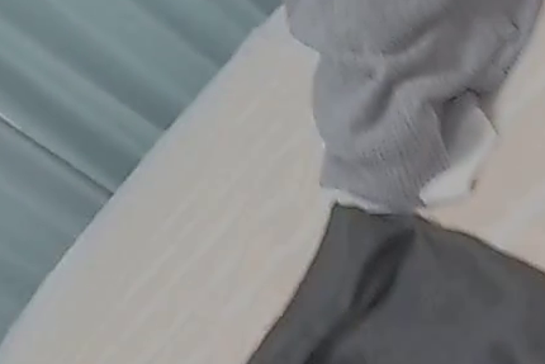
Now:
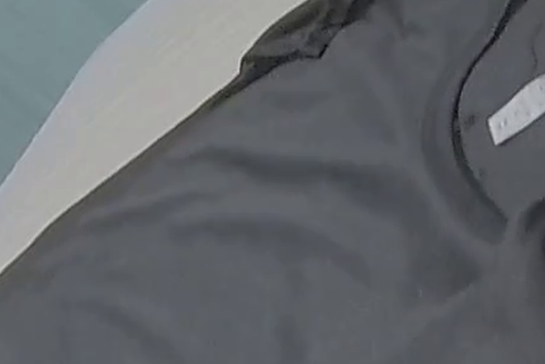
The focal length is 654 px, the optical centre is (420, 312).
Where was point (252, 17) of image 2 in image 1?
[163, 344]
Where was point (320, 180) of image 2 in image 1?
out of view
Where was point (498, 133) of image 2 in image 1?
out of view
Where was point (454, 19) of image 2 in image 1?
out of view
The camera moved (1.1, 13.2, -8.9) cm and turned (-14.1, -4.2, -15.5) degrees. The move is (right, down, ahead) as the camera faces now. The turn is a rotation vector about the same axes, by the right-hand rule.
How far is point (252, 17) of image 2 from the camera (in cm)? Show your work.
Same point in image 1: (163, 344)
Lens distortion: too large to triangulate
Estimated depth ≈ 56.6 cm
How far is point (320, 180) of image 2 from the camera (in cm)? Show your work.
Same point in image 1: out of view, so can't triangulate
Estimated depth ≈ 28.1 cm
